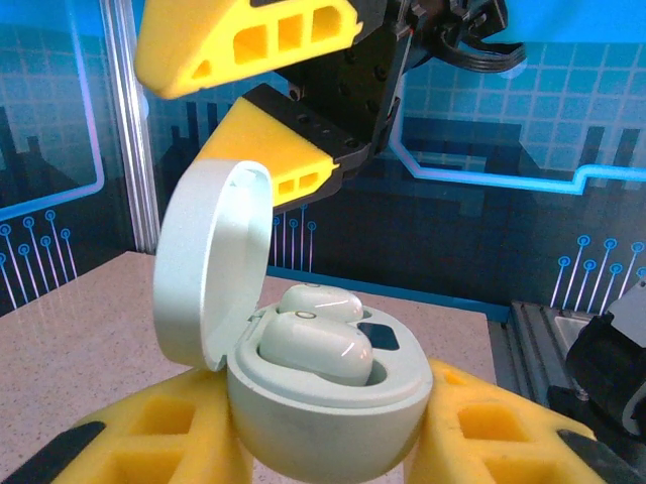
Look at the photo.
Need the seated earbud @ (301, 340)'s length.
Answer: 0.020 m
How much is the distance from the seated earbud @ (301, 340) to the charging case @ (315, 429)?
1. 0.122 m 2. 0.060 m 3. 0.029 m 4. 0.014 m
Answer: 4
